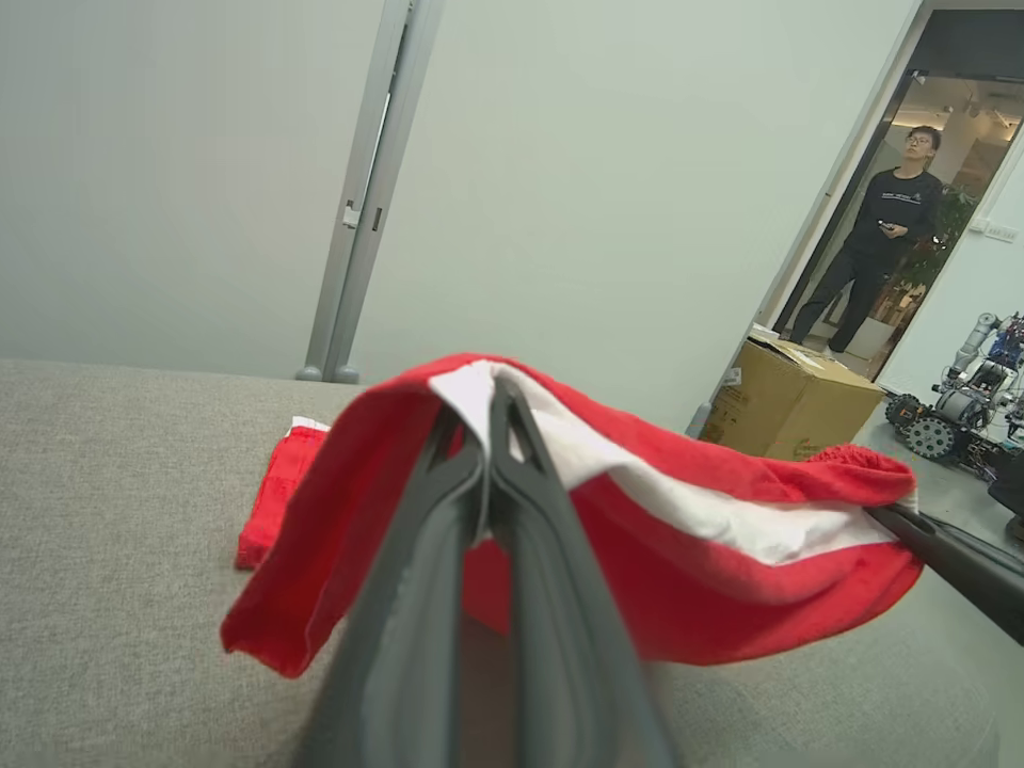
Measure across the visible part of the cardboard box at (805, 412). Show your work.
Real span: about 33.6 cm
Edge pixels: (725, 383), (857, 431)
Apparent span = sqrt((857 - 725)^2 + (431 - 383)^2) = 140 px
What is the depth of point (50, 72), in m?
0.474
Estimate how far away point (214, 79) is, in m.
0.553
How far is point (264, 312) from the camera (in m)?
0.708
